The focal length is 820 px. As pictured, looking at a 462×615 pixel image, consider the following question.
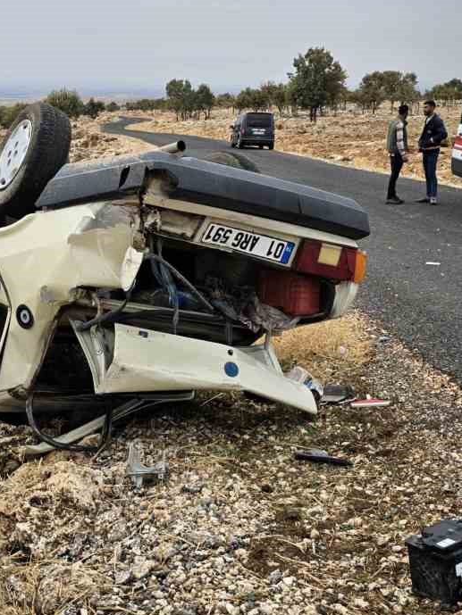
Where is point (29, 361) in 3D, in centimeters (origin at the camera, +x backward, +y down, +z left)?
(-410, 27, 103)

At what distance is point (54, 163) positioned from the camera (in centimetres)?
407

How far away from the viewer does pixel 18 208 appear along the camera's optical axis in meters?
4.11

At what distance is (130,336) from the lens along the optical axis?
394 centimetres

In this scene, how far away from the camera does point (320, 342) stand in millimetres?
6201

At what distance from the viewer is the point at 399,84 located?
62.8 meters

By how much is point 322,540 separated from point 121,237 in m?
1.59

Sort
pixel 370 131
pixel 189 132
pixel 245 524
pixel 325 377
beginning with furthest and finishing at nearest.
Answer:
1. pixel 189 132
2. pixel 370 131
3. pixel 325 377
4. pixel 245 524

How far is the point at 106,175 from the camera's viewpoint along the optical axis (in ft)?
12.5

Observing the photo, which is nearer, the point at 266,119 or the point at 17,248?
the point at 17,248

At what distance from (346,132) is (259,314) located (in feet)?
119

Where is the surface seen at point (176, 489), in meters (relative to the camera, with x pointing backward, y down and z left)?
(-3.55, 0.78, 0.24)

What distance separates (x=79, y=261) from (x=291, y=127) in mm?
46960

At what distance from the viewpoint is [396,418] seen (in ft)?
15.0

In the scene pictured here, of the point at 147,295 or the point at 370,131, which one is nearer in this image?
the point at 147,295

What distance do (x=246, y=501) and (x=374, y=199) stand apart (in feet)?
43.2

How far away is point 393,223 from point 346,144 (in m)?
20.0

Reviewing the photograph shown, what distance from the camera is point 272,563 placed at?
297cm

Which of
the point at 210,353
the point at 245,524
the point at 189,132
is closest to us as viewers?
the point at 245,524

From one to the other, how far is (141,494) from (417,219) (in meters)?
10.7

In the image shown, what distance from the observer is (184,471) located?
3.74m

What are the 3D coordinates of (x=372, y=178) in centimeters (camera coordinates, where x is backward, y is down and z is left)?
(-2057, -322, -344)

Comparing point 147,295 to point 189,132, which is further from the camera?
point 189,132
